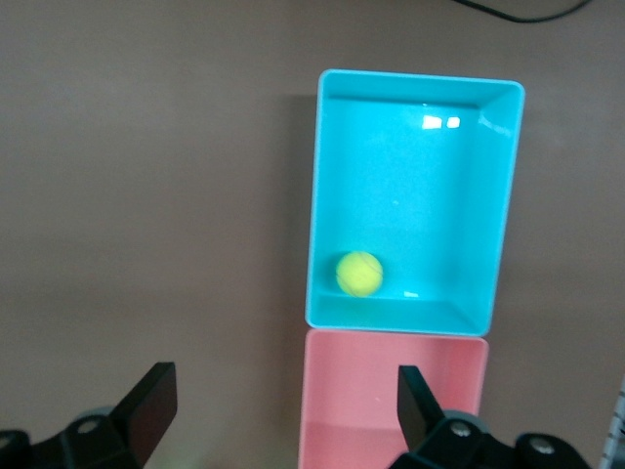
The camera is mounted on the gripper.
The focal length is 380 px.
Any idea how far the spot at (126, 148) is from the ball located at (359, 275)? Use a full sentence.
distance from the spot at (126, 148) to the ball located at (359, 275) is roughly 38.7 centimetres

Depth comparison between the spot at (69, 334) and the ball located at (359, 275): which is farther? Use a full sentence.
Ranking the spot at (69, 334) and the ball located at (359, 275) by depth, the farther comes out as the spot at (69, 334).

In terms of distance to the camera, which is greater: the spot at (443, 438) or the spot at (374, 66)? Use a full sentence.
Of the pair the spot at (443, 438) and the spot at (374, 66), the one farther out is the spot at (374, 66).

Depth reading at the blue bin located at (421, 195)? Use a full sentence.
From where the picture was taken, the blue bin located at (421, 195) is about 56.5 centimetres away.

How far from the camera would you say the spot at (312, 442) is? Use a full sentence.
The z-distance from the camera to the spot at (312, 442) is 62.8 centimetres.

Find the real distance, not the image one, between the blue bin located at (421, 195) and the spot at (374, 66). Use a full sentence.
The distance separating the blue bin located at (421, 195) and the spot at (374, 66) is roughly 19.7 centimetres.

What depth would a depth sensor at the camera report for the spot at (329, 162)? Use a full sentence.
From the lens, the spot at (329, 162) is about 55.6 centimetres away.

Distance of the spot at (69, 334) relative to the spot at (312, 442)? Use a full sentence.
As the crow flies, the spot at (312, 442) to the spot at (69, 334) is 43.5 centimetres.

